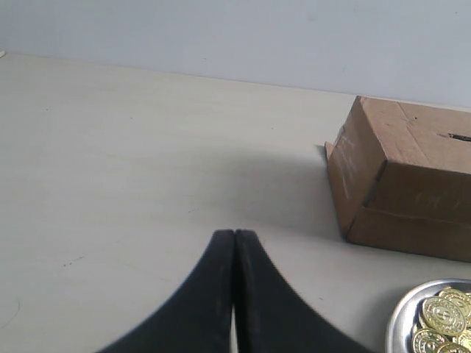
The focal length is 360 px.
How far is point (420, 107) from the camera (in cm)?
40.8
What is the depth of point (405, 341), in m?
0.280
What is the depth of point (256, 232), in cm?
36.6
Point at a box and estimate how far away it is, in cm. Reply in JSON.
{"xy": [406, 183], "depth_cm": 31.9}
